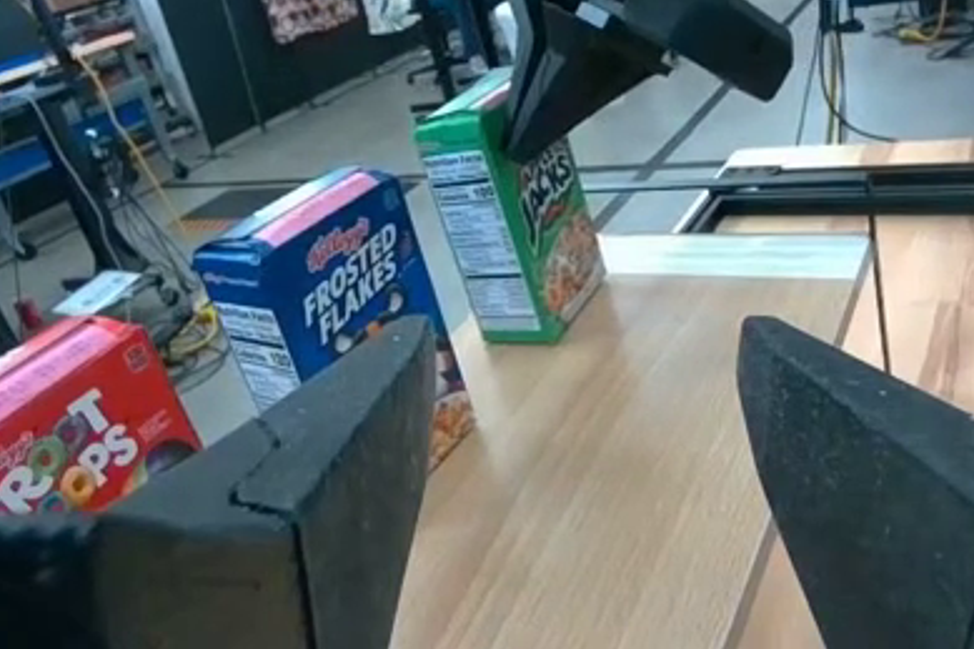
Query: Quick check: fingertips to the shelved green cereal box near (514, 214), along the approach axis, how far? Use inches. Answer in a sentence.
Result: Along the gripper's pointing direction, the shelved green cereal box near (514, 214) lies ahead of the fingertips by 10.2 inches.
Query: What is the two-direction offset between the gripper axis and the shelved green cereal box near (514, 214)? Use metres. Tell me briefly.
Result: It's 0.011 metres to the left and 0.077 metres down.
